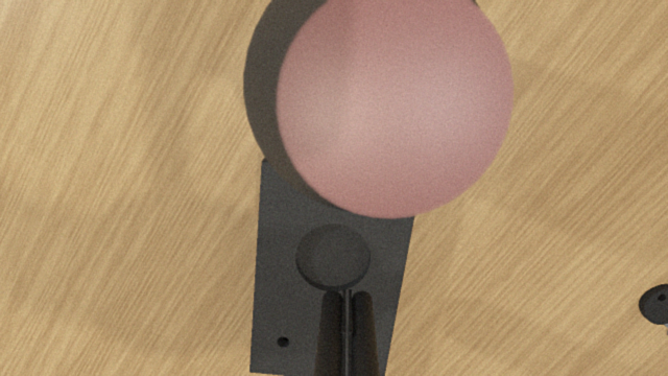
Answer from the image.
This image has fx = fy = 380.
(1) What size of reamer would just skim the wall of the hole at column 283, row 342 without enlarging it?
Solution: ~0.6 cm
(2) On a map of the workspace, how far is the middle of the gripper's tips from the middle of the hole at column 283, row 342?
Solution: ~4.2 cm
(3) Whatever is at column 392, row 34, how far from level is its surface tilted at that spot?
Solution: ~0°
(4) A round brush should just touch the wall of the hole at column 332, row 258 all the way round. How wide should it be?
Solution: ~3.3 cm
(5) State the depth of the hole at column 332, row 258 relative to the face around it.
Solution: ~0.5 cm
